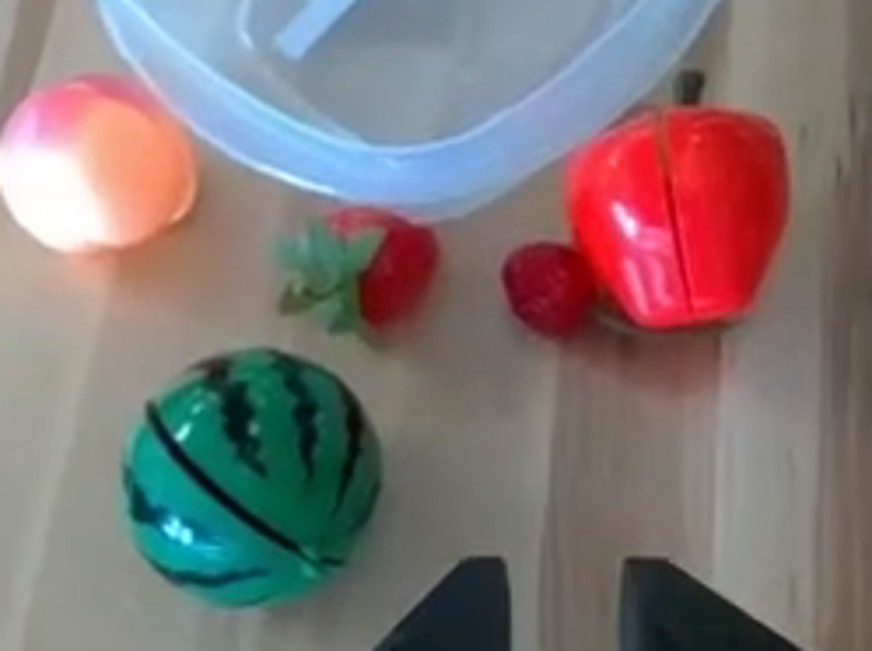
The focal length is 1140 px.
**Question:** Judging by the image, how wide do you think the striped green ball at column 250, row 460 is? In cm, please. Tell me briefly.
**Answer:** I'd put it at 5.8 centimeters.

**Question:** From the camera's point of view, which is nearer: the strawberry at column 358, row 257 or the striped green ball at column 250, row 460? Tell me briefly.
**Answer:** I'd say the striped green ball.

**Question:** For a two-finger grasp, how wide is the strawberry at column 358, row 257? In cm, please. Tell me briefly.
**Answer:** The strawberry at column 358, row 257: about 4.0 centimeters.

